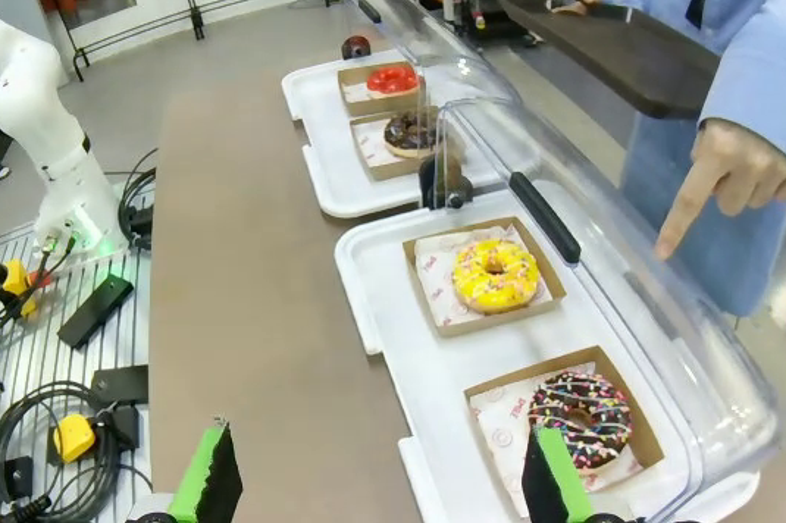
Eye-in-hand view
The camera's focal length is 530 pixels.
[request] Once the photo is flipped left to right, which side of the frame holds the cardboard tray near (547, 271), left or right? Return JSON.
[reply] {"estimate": "left"}
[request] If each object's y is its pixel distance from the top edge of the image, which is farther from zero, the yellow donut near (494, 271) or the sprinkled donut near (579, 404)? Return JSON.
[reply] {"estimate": "the sprinkled donut"}
